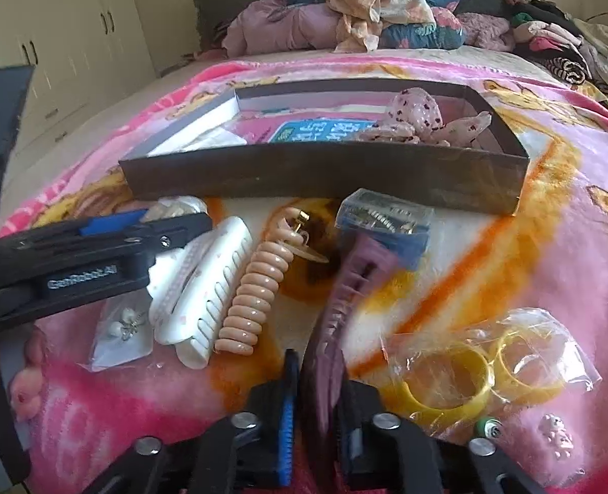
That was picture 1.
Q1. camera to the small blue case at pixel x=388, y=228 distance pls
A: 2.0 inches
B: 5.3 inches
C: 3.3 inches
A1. B

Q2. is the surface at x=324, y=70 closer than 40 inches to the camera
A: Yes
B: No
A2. A

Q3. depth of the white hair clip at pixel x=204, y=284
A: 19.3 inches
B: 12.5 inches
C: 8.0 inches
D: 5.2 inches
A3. D

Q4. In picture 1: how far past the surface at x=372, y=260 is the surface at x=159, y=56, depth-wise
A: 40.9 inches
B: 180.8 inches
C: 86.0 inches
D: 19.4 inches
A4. C

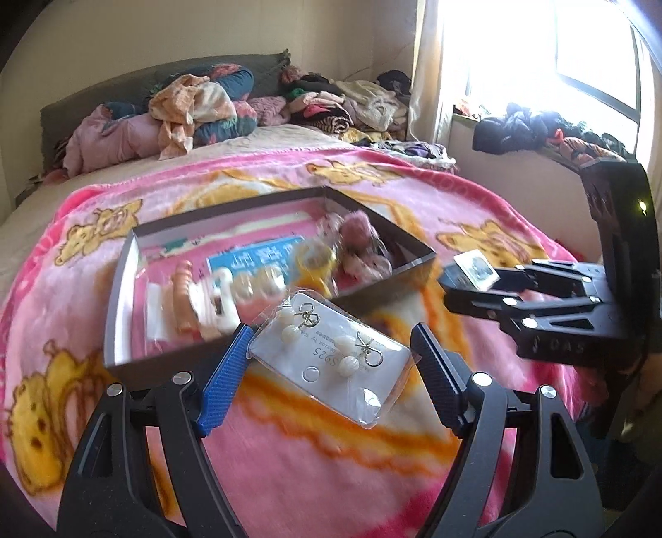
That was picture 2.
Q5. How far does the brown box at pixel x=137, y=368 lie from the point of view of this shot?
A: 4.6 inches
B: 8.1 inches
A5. A

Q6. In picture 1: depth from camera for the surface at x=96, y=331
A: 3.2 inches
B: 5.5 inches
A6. B

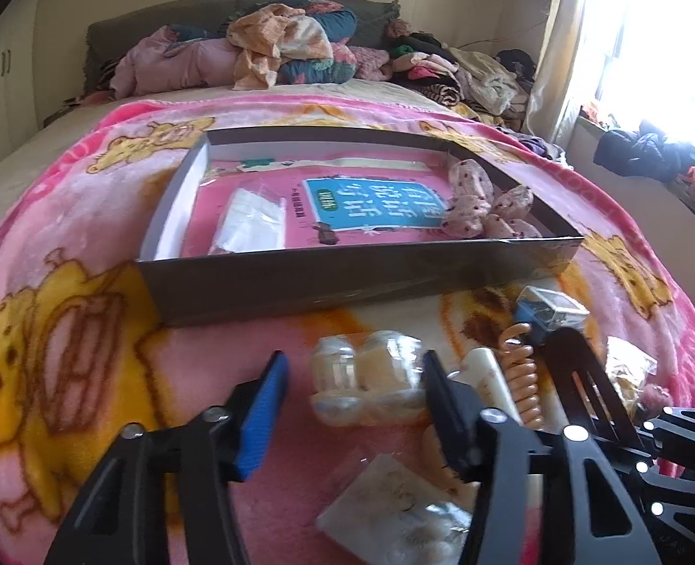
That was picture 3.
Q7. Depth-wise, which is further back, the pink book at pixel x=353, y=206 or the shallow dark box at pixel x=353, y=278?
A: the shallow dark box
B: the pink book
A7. B

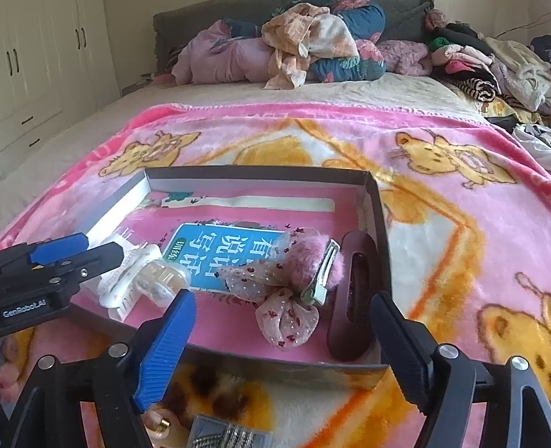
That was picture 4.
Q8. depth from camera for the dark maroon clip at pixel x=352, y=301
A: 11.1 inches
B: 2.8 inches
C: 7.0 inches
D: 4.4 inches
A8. C

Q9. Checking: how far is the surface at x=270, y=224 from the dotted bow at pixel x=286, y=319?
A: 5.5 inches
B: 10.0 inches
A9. A

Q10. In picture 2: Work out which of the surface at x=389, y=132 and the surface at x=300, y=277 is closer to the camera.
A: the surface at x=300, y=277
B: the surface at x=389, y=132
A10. A

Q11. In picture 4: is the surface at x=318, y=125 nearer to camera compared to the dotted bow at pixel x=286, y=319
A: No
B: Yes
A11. A

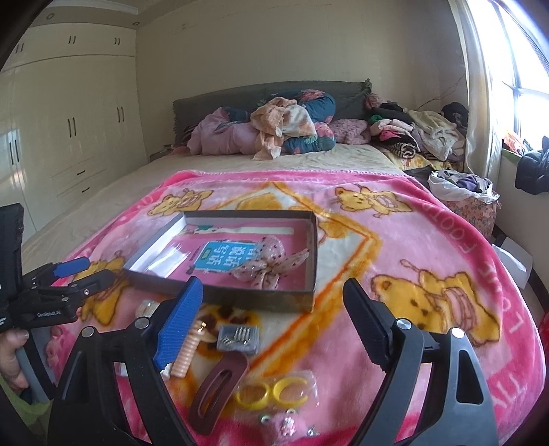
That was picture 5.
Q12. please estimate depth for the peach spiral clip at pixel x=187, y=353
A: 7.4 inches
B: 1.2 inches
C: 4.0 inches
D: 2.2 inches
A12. A

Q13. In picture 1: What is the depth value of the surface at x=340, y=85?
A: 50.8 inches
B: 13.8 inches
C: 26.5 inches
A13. B

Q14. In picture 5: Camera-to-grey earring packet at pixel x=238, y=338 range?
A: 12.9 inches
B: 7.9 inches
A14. B

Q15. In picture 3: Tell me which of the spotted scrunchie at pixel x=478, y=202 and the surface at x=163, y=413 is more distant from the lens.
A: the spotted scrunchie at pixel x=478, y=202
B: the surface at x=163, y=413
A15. A

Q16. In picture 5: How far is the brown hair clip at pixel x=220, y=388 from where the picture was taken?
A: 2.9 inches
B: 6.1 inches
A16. B

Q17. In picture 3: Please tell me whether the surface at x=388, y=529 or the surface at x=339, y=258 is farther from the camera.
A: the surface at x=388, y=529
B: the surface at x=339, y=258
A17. B

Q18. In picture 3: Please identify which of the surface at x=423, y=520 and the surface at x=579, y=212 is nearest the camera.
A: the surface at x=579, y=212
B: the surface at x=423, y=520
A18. B

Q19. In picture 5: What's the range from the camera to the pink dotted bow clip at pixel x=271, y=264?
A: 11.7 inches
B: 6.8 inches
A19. A

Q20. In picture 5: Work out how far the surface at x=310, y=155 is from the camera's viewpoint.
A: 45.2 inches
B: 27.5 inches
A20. A

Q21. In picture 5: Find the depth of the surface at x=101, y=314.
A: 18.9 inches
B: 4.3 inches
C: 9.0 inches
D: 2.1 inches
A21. C

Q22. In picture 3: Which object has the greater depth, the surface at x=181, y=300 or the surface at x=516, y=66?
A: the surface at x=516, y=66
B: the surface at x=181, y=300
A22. A

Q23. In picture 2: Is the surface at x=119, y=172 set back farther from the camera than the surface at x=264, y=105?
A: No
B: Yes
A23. A

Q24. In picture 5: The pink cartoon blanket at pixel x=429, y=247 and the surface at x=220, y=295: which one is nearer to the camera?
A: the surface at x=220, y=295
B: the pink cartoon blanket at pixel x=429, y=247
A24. A

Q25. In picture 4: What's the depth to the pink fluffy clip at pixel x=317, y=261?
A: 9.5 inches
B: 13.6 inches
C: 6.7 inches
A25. C

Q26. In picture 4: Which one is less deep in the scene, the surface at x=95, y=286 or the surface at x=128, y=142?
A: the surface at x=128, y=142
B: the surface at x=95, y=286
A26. B

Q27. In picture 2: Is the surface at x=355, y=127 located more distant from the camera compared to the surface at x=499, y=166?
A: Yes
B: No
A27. A

